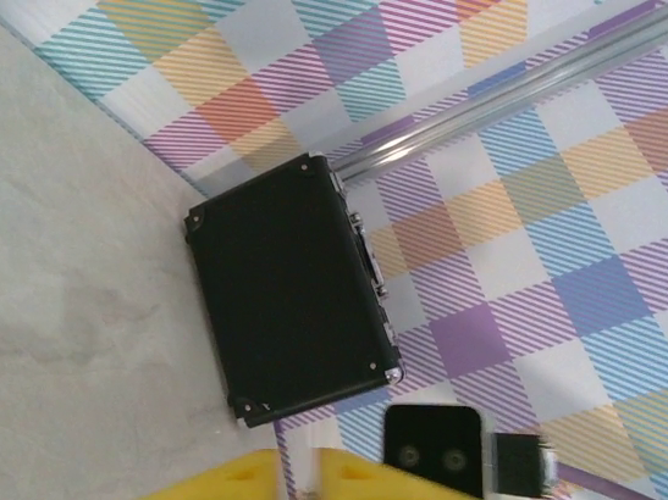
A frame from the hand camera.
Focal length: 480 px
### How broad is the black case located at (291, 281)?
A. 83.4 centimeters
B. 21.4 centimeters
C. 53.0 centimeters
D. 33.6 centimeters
B

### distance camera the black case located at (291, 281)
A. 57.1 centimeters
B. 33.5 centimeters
A

